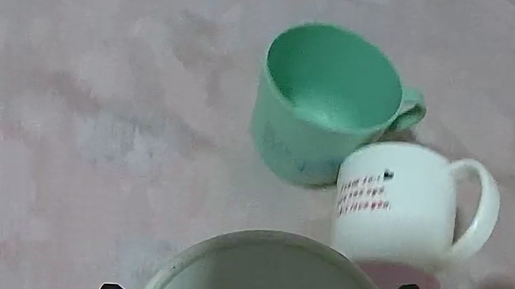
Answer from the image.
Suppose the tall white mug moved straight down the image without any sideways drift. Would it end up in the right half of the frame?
yes
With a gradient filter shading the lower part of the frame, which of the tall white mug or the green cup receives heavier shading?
the tall white mug
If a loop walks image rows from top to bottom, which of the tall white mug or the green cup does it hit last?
the tall white mug
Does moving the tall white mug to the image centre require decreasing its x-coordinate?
yes
